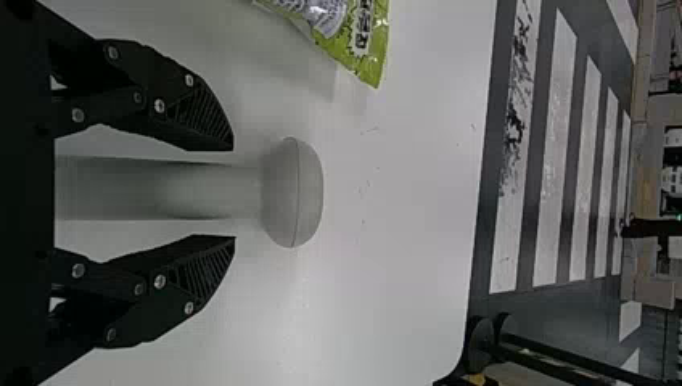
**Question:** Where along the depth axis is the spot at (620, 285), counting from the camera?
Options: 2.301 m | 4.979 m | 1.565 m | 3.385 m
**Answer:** 4.979 m

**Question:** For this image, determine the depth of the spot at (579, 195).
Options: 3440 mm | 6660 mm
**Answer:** 3440 mm

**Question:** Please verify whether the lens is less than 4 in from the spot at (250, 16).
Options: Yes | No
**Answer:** No

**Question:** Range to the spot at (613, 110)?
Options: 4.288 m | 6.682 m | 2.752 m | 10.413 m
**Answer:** 4.288 m

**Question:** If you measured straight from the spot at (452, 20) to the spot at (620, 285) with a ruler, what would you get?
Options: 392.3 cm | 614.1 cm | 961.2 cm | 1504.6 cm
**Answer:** 614.1 cm

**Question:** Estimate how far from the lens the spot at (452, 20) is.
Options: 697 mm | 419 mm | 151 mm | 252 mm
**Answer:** 419 mm

